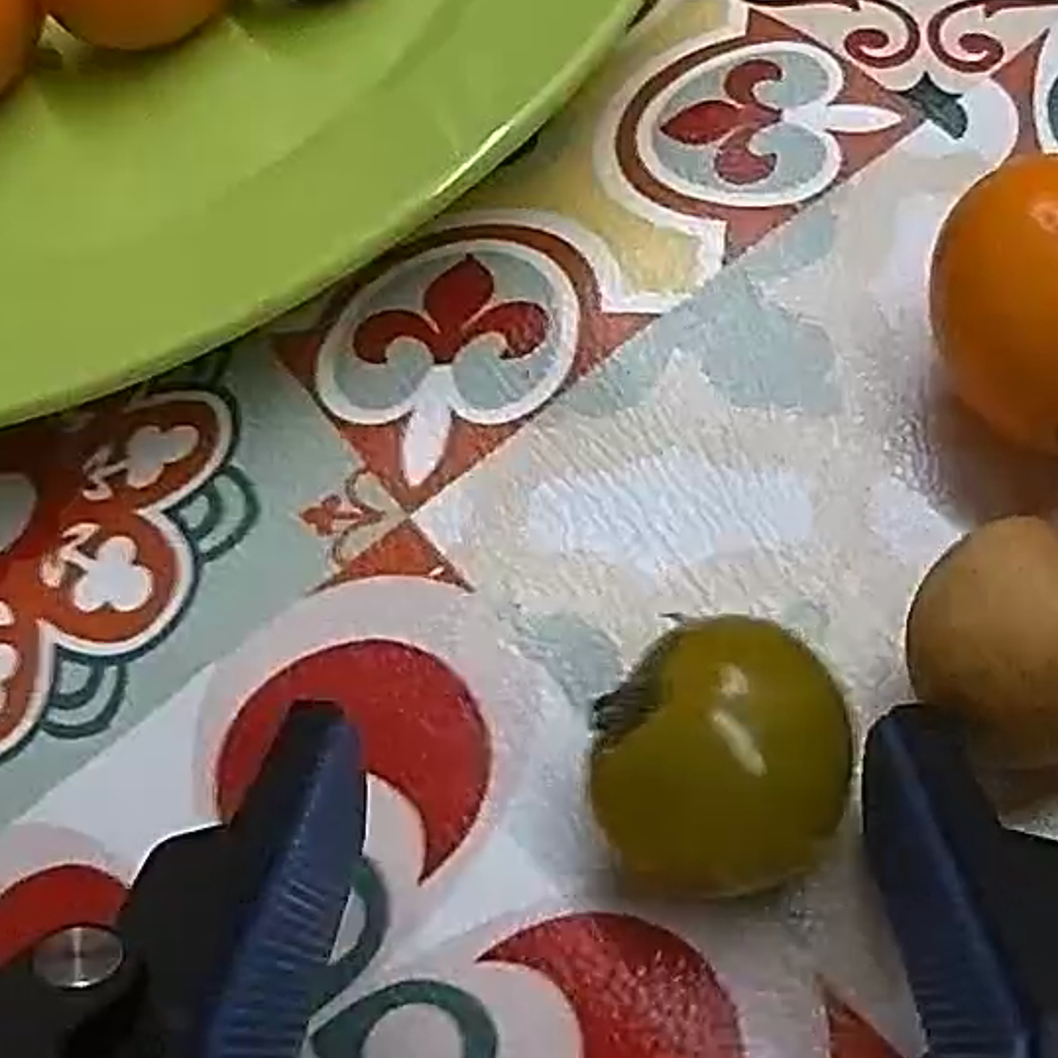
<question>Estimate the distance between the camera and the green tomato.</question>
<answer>11.0 cm</answer>
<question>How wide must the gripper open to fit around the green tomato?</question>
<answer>2.6 cm</answer>
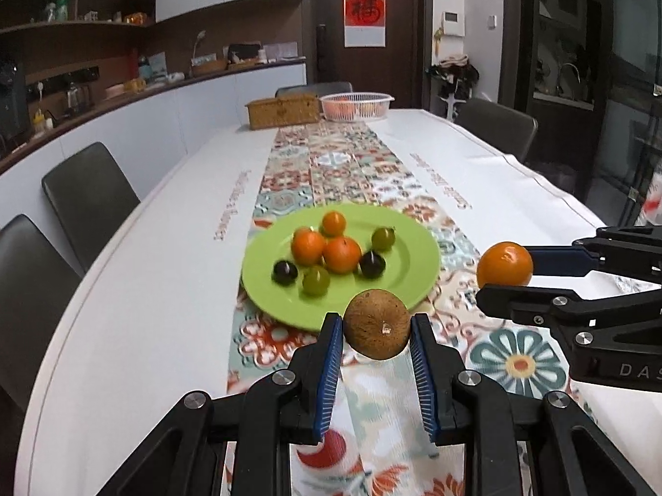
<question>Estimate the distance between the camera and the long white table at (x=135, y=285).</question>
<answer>30.0 cm</answer>
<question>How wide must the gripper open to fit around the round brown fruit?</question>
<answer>2.6 cm</answer>
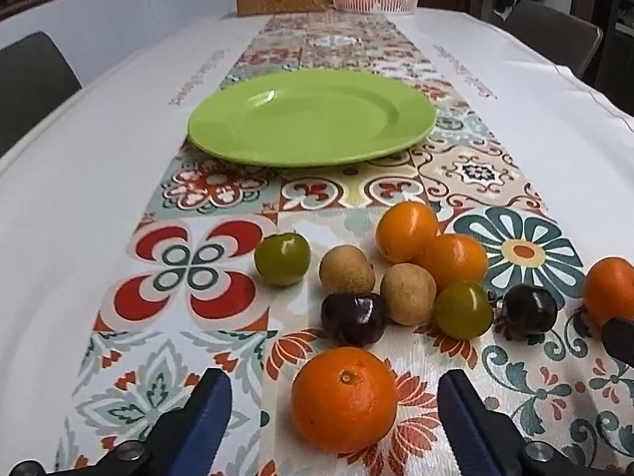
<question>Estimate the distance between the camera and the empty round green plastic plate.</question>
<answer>33.3 cm</answer>
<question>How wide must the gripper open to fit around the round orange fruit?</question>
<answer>3.8 cm</answer>
